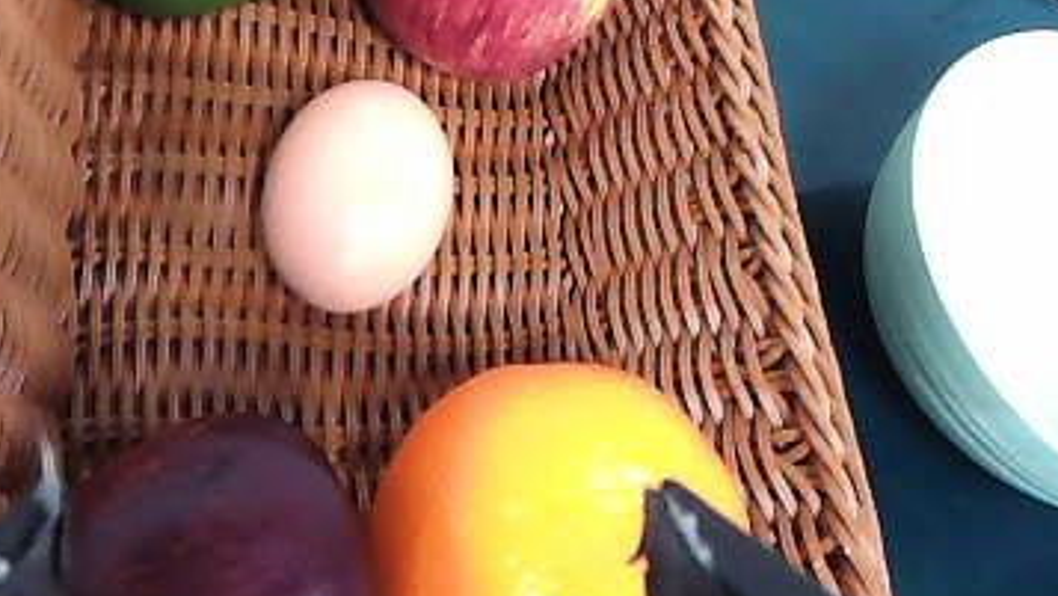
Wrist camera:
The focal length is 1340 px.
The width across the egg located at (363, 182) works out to 44 mm.
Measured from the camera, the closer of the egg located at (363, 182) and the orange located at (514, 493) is the orange.
